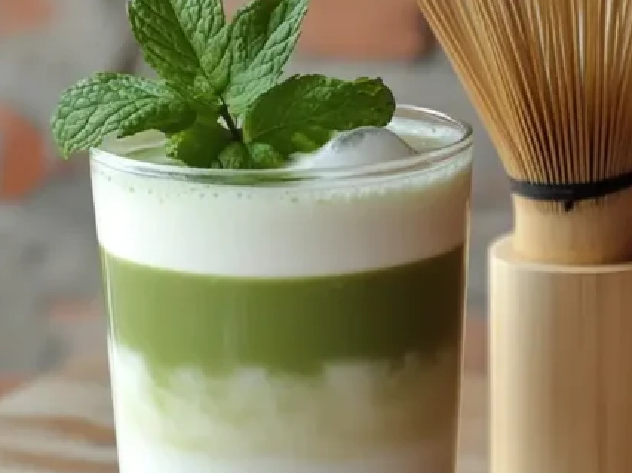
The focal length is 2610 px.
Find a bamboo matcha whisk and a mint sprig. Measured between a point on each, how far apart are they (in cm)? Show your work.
Bamboo matcha whisk: pixel (570, 128), depth ≈ 54.3 cm
Mint sprig: pixel (217, 82), depth ≈ 51.5 cm
Offset across the image ≈ 7.4 cm
Depth offset = 54.3 − 51.5 = 2.8 cm
Straight-line distance = √(offset across the image² + depth offset²) = √(7.4² + 2.8²) = 7.9 cm
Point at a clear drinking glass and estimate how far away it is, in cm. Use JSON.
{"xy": [288, 412], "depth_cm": 49.6}
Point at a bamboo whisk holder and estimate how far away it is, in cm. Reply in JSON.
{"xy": [588, 415], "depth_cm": 55.0}
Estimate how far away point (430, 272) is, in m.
0.503
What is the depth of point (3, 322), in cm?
82.4
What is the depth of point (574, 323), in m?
0.548
